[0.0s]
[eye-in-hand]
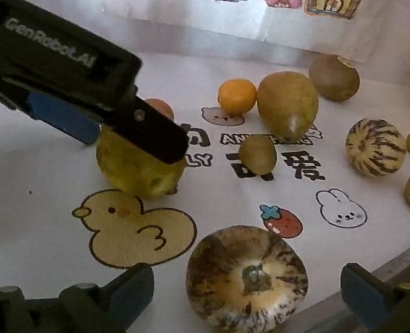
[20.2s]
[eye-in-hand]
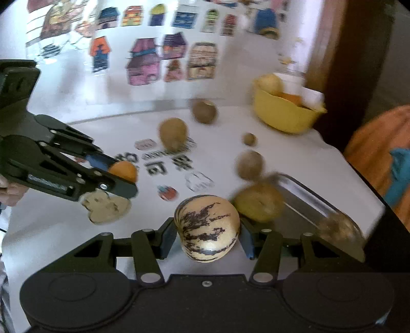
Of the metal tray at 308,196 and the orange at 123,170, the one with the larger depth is the metal tray.
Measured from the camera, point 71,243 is 0.185 metres away.
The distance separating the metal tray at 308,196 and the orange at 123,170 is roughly 0.285 metres.
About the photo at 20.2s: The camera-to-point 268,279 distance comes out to 0.053 metres.
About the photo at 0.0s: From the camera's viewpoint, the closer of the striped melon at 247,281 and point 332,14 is the striped melon at 247,281.
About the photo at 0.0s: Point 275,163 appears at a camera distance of 0.249 metres.
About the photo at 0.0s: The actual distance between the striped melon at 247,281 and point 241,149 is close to 0.137 metres.
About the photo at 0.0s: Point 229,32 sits 0.394 metres from the camera.
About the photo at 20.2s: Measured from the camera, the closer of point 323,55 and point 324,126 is point 323,55.
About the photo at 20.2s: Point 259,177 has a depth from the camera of 0.326 metres.
